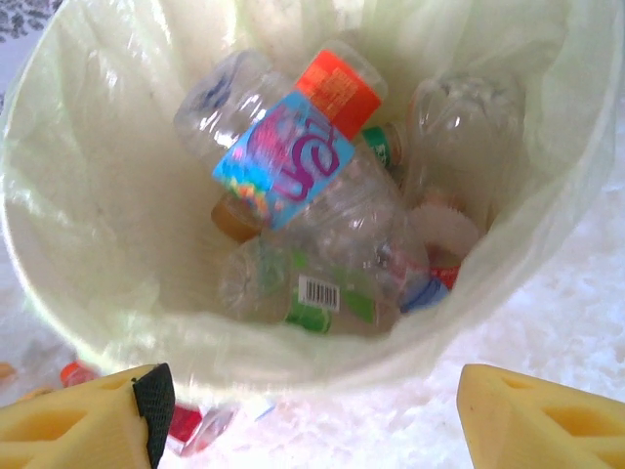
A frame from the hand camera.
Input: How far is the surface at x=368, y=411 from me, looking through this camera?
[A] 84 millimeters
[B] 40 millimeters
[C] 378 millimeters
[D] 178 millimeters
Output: [C] 378 millimeters
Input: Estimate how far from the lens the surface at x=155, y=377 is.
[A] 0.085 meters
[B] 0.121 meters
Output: [A] 0.085 meters
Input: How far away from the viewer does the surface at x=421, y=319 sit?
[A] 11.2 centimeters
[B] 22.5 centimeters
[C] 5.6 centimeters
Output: [A] 11.2 centimeters
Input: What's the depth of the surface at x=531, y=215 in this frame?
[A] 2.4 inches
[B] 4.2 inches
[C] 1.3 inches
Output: [B] 4.2 inches
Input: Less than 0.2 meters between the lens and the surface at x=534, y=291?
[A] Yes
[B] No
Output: [B] No
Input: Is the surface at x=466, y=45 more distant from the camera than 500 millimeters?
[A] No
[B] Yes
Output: [A] No
